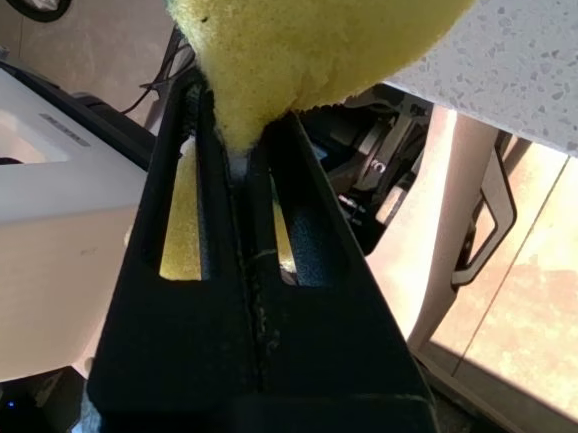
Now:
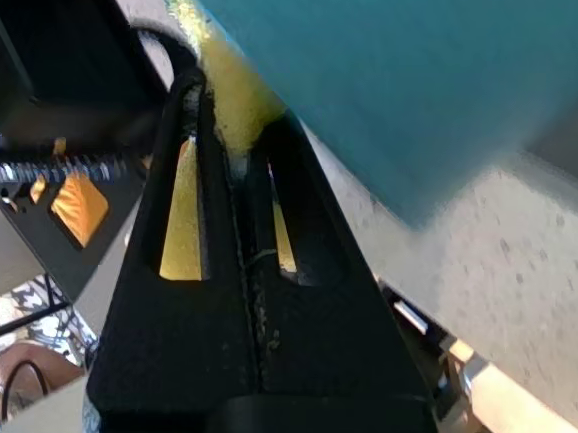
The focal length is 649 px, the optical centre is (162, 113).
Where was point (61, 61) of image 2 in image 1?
out of view
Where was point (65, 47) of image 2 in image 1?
out of view
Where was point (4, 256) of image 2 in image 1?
out of view
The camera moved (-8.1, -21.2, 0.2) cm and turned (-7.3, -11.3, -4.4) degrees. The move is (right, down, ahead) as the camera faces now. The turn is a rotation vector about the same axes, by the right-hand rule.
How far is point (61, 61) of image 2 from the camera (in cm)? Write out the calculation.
Same point in image 1: out of view, so can't triangulate
Estimated depth: about 15.2 cm
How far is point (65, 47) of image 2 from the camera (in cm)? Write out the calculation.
Same point in image 1: out of view, so can't triangulate
Estimated depth: about 15.6 cm
